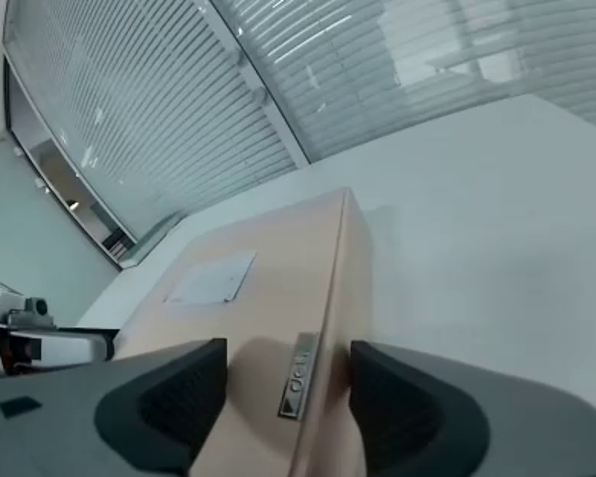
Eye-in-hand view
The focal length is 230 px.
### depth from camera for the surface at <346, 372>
0.100 m.

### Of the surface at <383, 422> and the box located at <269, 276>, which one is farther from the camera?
The box located at <269, 276>.

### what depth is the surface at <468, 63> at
0.297 m.

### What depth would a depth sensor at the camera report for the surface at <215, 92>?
0.469 m.

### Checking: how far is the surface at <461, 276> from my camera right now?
0.150 m.

